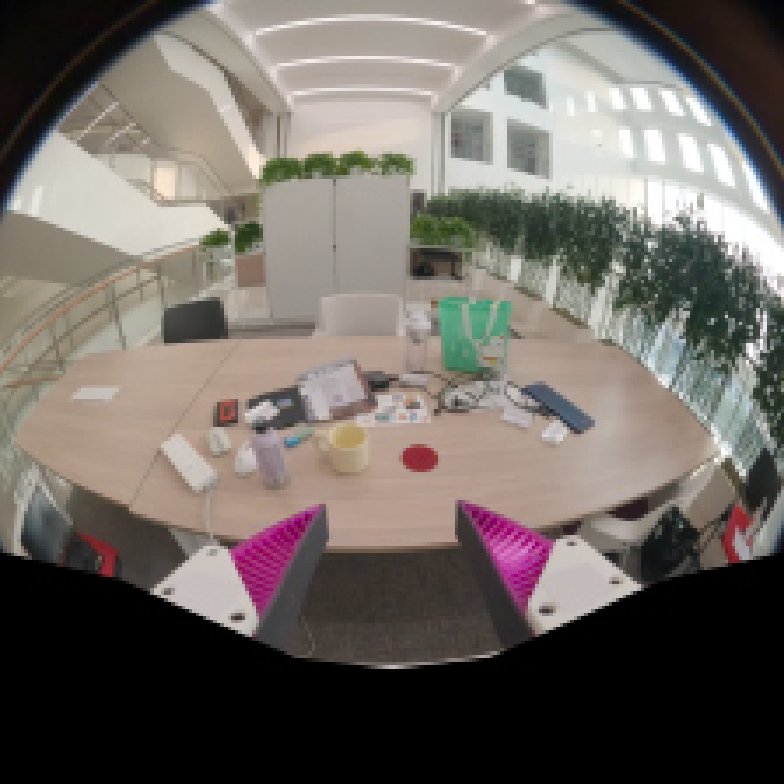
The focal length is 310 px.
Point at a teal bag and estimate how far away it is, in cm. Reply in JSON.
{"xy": [474, 330], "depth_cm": 103.1}
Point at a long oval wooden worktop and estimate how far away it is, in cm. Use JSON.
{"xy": [141, 477], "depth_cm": 57.6}
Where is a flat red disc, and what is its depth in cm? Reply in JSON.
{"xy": [421, 456], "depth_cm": 75.1}
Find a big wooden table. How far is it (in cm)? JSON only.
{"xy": [141, 439], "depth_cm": 69.7}
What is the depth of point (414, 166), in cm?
265.7
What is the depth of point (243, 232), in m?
2.830
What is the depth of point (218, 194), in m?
4.666
